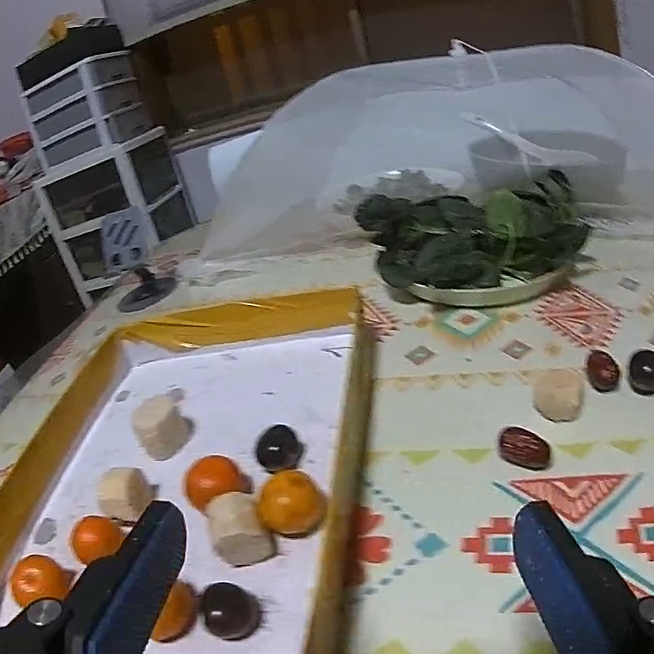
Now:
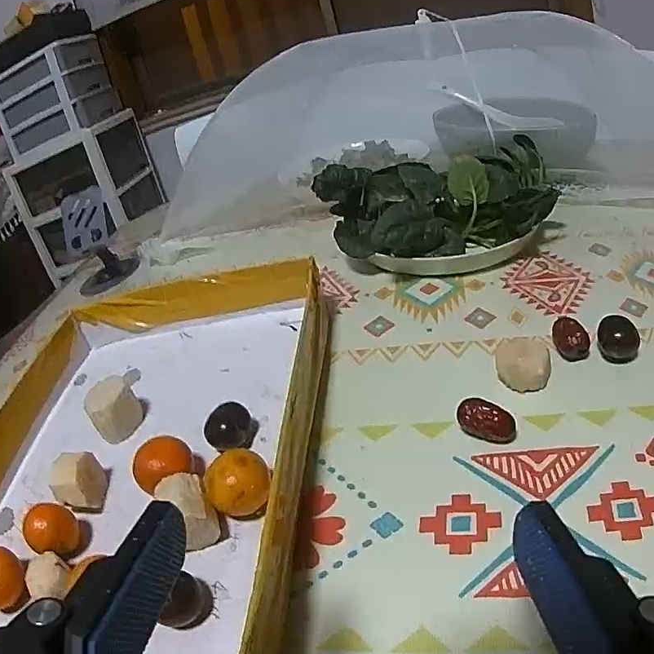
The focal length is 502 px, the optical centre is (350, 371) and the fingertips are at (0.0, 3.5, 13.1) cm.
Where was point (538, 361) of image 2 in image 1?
[572, 392]
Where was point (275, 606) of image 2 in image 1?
[327, 619]
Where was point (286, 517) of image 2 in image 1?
[337, 536]
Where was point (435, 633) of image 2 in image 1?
[477, 645]
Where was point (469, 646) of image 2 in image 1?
out of view
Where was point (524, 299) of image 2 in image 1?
[558, 332]
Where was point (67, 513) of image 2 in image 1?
[114, 526]
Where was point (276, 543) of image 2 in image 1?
[330, 560]
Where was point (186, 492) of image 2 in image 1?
[237, 510]
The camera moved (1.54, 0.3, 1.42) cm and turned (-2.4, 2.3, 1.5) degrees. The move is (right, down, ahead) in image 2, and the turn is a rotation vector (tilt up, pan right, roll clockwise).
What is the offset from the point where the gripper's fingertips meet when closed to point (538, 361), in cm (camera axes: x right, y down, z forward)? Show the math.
In image 1: (572, 392)
Lens distortion: too large to triangulate
Estimated depth ≈ 26.6 cm
Right of the camera ≈ 10.4 cm
Down from the camera ≈ -0.6 cm
Offset = (right, down, depth) - fingertips = (10.4, -0.6, 26.6) - (0.0, 3.5, 13.1) = (10.4, -4.1, 13.5) cm
Would the fingertips close on that exact spot? no
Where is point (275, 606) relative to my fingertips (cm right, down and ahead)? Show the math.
In image 1: (327, 619)
Lens distortion: too large to triangulate
Estimated depth ≈ 17.9 cm
Right of the camera ≈ -2.9 cm
Down from the camera ≈ 9.1 cm
Offset = (right, down, depth) - fingertips = (-2.9, 9.1, 17.9) - (0.0, 3.5, 13.1) = (-2.9, 5.6, 4.8) cm
Would the fingertips close on that exact spot? no
